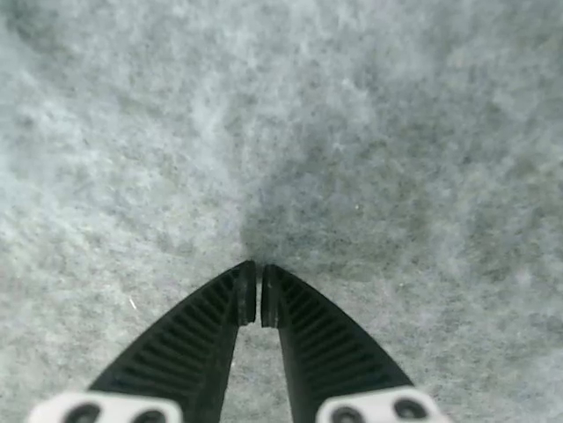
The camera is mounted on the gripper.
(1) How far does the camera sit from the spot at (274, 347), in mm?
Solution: Roughly 136 millimeters.
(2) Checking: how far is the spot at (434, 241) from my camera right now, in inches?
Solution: It's 4.4 inches away.
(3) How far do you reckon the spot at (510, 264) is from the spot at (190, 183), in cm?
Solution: Roughly 9.3 centimeters in a straight line.
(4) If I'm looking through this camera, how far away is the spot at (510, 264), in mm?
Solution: About 114 millimeters.
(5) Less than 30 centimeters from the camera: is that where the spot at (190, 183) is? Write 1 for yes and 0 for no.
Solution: 1
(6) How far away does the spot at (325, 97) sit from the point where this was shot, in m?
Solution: 0.093 meters or so.
